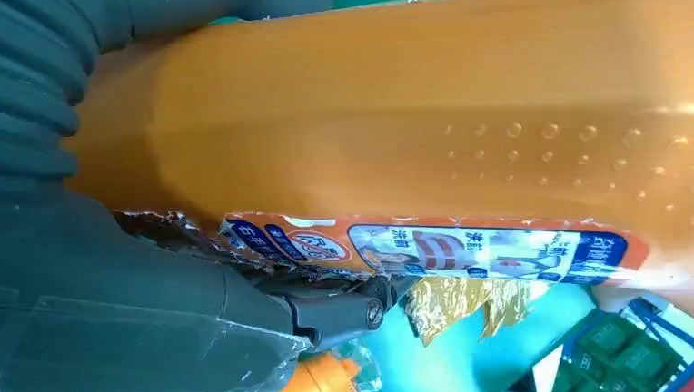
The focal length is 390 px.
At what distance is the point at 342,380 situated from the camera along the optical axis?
34.4cm

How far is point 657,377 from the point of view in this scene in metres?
2.219

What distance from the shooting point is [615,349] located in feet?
7.820

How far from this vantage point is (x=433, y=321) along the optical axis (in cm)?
45.7
